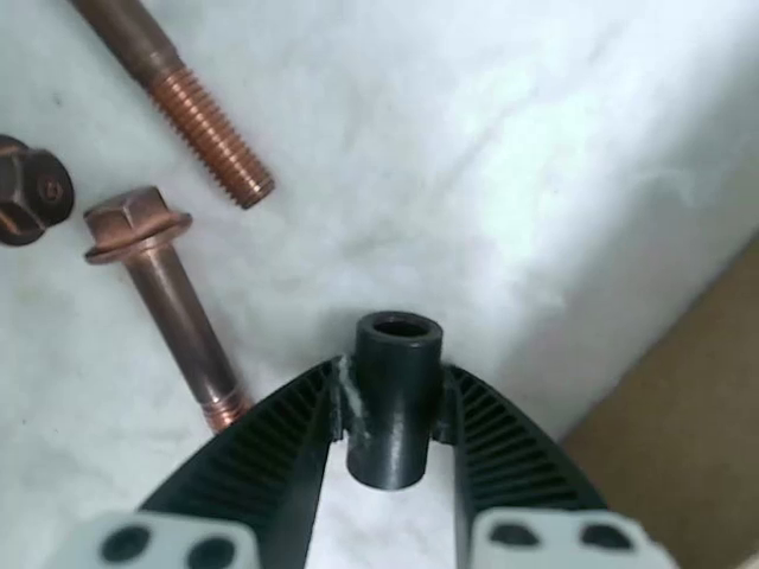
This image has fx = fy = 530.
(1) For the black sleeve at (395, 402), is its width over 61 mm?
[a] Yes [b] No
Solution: b
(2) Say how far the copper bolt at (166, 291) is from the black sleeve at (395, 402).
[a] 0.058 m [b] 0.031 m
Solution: a
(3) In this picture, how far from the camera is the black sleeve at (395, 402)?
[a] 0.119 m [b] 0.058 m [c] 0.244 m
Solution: a
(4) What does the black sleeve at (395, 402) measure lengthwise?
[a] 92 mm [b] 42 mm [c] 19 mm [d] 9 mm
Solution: b
